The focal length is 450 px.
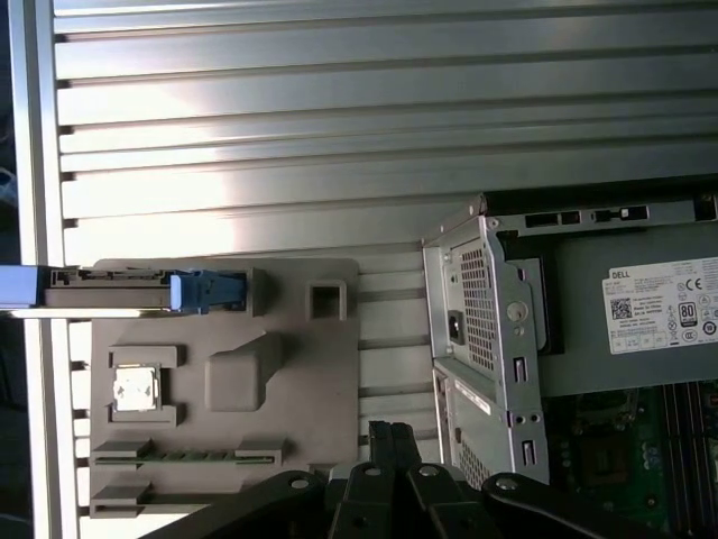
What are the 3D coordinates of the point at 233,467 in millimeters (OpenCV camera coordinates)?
(-102, 157, 361)

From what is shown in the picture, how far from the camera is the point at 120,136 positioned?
37.4cm

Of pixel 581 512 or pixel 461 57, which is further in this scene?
pixel 461 57

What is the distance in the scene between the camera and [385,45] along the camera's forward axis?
0.381 metres

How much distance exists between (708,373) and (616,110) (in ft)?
0.848

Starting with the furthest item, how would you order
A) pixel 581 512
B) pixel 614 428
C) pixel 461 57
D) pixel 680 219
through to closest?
1. pixel 461 57
2. pixel 614 428
3. pixel 680 219
4. pixel 581 512

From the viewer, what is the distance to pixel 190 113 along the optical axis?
375mm

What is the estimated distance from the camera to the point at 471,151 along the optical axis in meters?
0.381

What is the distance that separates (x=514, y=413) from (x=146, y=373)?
28.1 centimetres

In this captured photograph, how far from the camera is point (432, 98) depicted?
1.250 ft

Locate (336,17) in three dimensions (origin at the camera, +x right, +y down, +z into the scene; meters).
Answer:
(-0.020, -0.222, 0.380)

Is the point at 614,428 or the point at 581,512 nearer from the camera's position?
the point at 581,512

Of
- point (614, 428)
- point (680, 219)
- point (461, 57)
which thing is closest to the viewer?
point (680, 219)

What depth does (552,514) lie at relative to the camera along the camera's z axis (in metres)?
0.095

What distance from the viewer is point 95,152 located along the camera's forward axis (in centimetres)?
37.4

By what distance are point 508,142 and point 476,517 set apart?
13.89 inches

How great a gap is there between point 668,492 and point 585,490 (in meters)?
0.069

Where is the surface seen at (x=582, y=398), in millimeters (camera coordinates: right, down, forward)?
(178, 98, 350)

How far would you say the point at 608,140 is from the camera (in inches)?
15.12

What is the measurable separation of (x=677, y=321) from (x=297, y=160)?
0.950 feet

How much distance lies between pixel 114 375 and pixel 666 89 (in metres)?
0.526

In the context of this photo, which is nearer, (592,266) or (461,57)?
(592,266)

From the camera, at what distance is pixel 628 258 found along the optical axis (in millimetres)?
222
